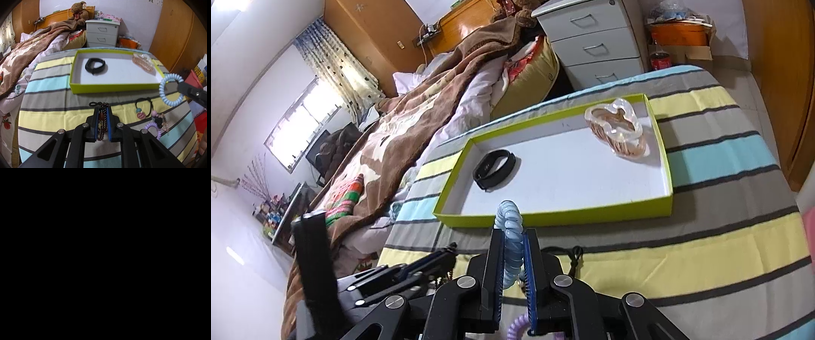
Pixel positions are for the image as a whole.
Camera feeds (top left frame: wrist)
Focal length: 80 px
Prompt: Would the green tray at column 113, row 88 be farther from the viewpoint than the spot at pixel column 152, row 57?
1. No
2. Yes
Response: 1

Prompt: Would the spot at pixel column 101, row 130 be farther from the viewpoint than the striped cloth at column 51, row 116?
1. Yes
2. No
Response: 2

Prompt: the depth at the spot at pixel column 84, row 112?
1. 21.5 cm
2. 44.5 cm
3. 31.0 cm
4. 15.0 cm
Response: 4

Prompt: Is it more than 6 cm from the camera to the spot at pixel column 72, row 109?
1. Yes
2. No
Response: 1

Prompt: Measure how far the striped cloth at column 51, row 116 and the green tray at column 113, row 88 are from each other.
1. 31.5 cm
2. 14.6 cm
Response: 2

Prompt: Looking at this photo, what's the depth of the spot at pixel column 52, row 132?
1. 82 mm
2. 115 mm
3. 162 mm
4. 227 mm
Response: 2

